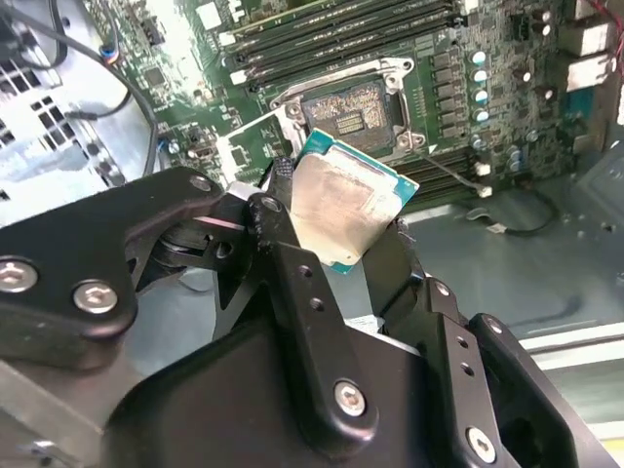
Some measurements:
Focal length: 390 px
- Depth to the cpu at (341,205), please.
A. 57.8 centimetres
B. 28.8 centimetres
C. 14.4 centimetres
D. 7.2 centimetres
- C
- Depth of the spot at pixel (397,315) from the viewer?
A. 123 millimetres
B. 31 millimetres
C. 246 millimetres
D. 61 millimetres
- A
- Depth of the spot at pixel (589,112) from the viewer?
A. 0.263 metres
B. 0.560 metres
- A
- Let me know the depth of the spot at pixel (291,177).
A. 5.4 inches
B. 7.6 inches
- A
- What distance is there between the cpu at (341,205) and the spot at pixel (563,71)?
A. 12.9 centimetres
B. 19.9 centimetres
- B
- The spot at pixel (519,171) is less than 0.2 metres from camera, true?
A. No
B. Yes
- A
